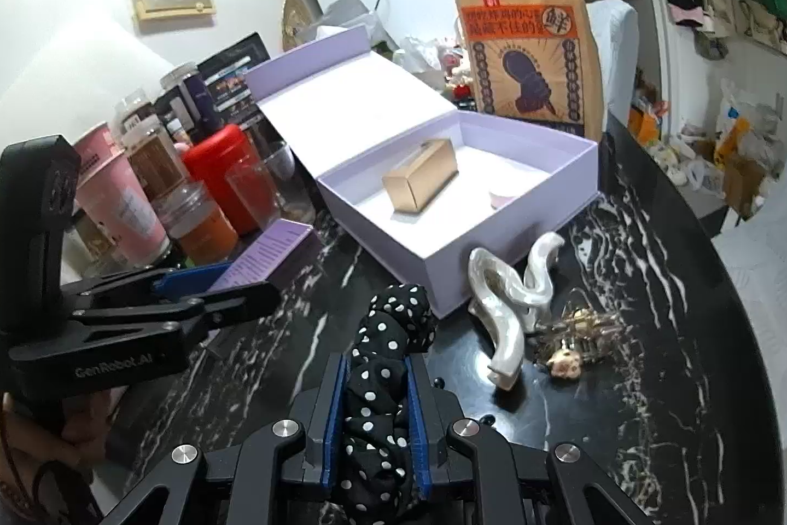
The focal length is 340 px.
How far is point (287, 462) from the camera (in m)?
0.071
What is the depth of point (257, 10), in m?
0.730
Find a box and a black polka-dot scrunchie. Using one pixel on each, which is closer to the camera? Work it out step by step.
Box: at (411, 185), depth ≈ 33.6 cm
Black polka-dot scrunchie: at (374, 484), depth ≈ 8.3 cm
Depths: 8.3 < 33.6
Closer to the camera: black polka-dot scrunchie
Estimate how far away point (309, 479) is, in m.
0.066
